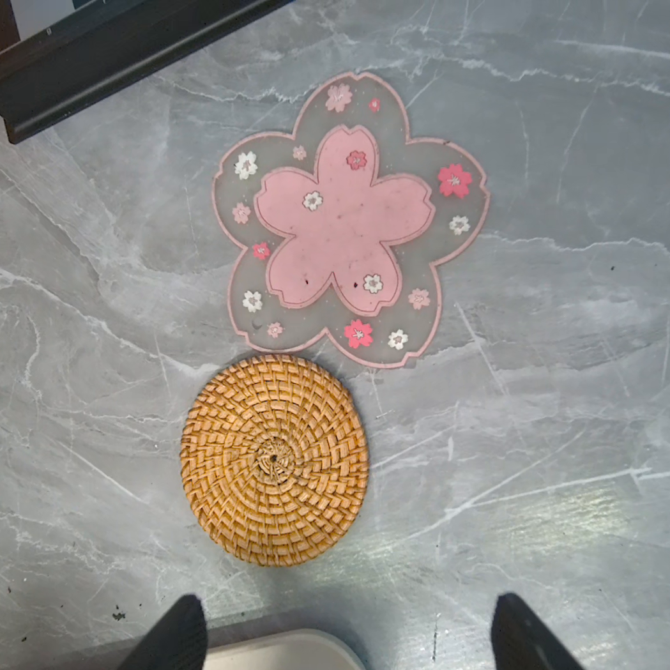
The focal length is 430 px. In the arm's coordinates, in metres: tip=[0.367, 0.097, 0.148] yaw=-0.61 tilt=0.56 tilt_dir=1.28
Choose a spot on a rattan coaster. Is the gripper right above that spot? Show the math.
Rattan coaster: pixel (274, 461)
Where the gripper would land: (392, 490)
Error right in the picture ≈ -0.064 m
Error up in the picture ≈ 0.014 m
Picture right, in the arm's axes = (cos(yaw), sin(yaw)) = (cos(-0.61), sin(-0.61)) = (0.820, -0.573)
Picture up, in the arm's axes = (-sin(yaw), cos(yaw)) = (0.573, 0.820)
Move = error right · picture right + error up · picture up = -0.064 · (0.820, -0.573) + 0.014 · (0.573, 0.820) = (-0.044, 0.048) m
Goal = tip + move = (0.367, 0.097) + (-0.044, 0.048) = (0.323, 0.145) m
Distance to move = √((-0.044)² + 0.048²) = 0.065 m
Lined up (within 0.02 m)? 0.065 ≥ 0.02, so no
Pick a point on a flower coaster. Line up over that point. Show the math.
Flower coaster: pixel (347, 205)
Where the gripper would land: (392, 490)
Error right in the picture ≈ -0.025 m
Error up in the picture ≈ 0.145 m
Picture right, in the arm's axes = (cos(yaw), sin(yaw)) = (cos(-0.61), sin(-0.61)) = (0.820, -0.573)
Picture up, in the arm's axes = (-sin(yaw), cos(yaw)) = (0.573, 0.820)
Move = error right · picture right + error up · picture up = -0.025 · (0.820, -0.573) + 0.145 · (0.573, 0.820) = (0.063, 0.133) m
Goal = tip + move = (0.367, 0.097) + (0.063, 0.133) = (0.430, 0.230) m
Distance to move = √(0.063² + 0.133²) = 0.147 m
Already lined up (within 0.02 m)? 0.147 ≥ 0.02, so no
